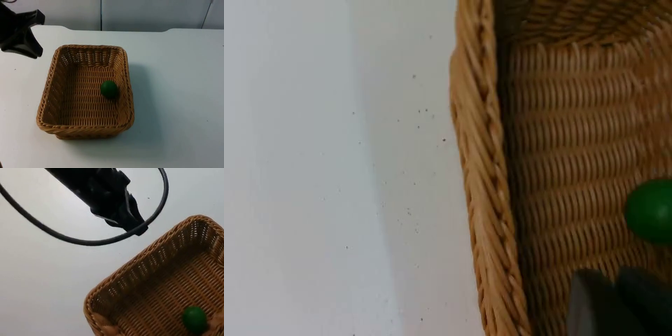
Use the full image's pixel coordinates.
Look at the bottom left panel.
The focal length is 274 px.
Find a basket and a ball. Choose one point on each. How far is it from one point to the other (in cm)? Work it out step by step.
Basket: pixel (144, 257), depth ≈ 50.2 cm
Ball: pixel (194, 319), depth ≈ 45.6 cm
Gap in the image plane ≈ 12.9 cm
Depth gap = 50.2 − 45.6 = 4.6 cm
Straight-line distance = √(gap in the image plane² + depth gap²) = √(12.9² + 4.6²) = 13.7 cm
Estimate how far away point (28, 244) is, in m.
0.60
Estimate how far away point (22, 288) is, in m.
0.56
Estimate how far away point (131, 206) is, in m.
0.37
